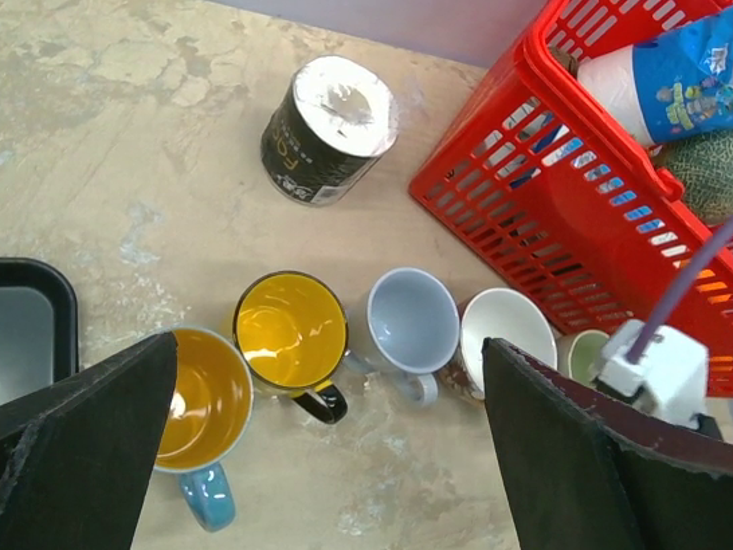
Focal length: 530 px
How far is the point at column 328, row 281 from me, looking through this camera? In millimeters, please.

Approximately 503 mm.

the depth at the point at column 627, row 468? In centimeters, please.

It's 7.2 cm away.

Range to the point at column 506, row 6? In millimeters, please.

About 616 mm.

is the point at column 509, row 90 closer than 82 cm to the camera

Yes.

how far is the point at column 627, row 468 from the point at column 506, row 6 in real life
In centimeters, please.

My estimate is 65.9 cm.

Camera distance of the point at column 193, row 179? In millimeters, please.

Depth: 470 mm.

